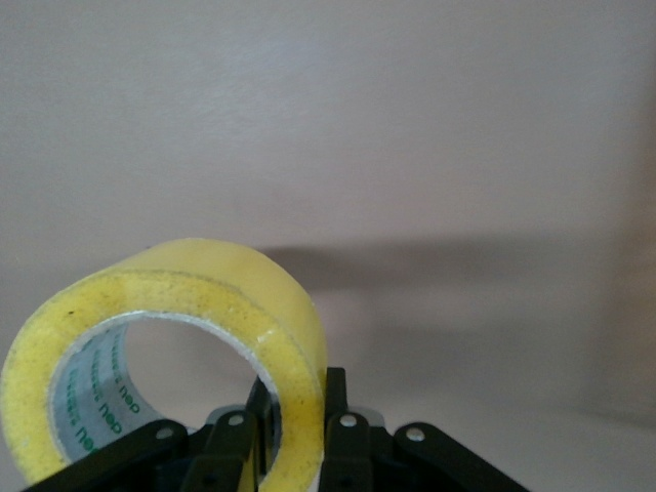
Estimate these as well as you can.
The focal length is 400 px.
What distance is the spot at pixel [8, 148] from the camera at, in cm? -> 25.9 cm.
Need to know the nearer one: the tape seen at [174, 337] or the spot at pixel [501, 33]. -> The spot at pixel [501, 33].
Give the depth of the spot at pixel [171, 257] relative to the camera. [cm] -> 12.9 cm.
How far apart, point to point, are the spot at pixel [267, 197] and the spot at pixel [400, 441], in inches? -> 7.2 in.
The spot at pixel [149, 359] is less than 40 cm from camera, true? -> Yes.
